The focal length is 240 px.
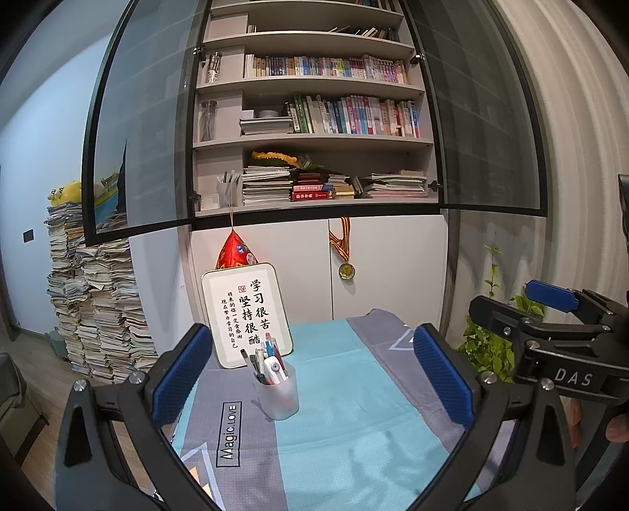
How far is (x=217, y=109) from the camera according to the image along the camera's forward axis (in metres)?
0.796

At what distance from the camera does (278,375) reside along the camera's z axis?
365mm

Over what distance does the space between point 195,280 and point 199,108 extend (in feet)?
2.290

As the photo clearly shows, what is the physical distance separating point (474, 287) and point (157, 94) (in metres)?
1.508

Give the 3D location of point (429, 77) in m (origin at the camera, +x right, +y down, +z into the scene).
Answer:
(0.528, -0.829, 0.795)

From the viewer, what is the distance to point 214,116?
0.803m

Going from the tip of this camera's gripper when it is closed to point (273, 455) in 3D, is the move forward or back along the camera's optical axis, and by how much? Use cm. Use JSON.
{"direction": "forward", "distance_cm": 14.5}

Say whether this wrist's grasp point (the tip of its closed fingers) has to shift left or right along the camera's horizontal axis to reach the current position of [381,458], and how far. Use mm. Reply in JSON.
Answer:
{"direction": "right", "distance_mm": 98}

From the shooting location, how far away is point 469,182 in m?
0.827

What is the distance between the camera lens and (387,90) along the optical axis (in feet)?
2.882

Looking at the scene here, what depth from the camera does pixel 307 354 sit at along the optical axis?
0.568m

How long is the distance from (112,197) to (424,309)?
1504 mm

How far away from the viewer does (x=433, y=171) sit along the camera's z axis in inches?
36.75

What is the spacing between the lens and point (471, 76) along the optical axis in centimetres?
61.9

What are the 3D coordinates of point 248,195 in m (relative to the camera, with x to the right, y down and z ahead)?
(-0.255, -0.231, 0.869)

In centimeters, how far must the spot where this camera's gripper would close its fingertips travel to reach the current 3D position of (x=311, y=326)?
60.8

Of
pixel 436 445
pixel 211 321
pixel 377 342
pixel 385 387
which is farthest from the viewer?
pixel 377 342

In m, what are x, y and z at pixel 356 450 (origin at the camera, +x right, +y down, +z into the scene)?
(0.063, 0.301, 0.280)

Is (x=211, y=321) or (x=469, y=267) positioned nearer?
(x=211, y=321)

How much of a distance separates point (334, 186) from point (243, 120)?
0.452 meters

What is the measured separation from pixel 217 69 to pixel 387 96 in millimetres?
790

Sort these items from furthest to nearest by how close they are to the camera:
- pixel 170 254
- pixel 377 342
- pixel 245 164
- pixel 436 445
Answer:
pixel 245 164, pixel 170 254, pixel 377 342, pixel 436 445

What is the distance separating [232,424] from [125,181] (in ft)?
2.842

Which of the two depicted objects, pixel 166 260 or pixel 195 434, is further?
pixel 166 260

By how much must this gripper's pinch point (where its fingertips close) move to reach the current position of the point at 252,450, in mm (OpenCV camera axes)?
(-102, 275, 152)

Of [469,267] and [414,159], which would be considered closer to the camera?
[469,267]

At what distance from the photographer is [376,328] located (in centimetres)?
67.5
